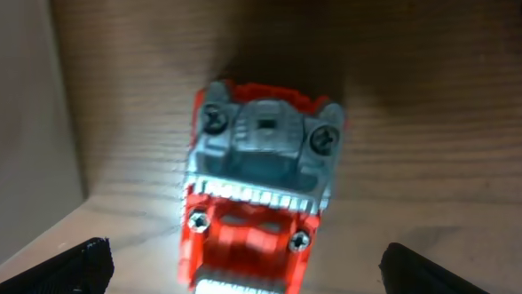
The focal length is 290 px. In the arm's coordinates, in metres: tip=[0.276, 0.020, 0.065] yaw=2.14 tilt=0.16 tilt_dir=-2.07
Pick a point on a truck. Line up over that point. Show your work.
Truck: at (259, 195)
Where the gripper would land: (245, 247)
Offset right in the image ≈ 0.005 m
Offset up in the image ≈ 0.018 m
Image right, in the arm's axes = (cos(yaw), sin(yaw)) = (cos(2.14), sin(2.14)) = (-0.539, 0.842)
Image up, in the arm's axes = (-sin(yaw), cos(yaw)) = (-0.842, -0.539)
Move = offset right × image right + offset up × image up = 0.005 × (-0.539, 0.842) + 0.018 × (-0.842, -0.539) = (-0.018, -0.005) m
Goal = tip + move = (0.276, 0.020) + (-0.018, -0.005) = (0.258, 0.015) m
Distance to move = √((-0.018)² + (-0.005)²) = 0.019 m
Lined up already (within 0.02 m)? 0.019 < 0.02, so yes
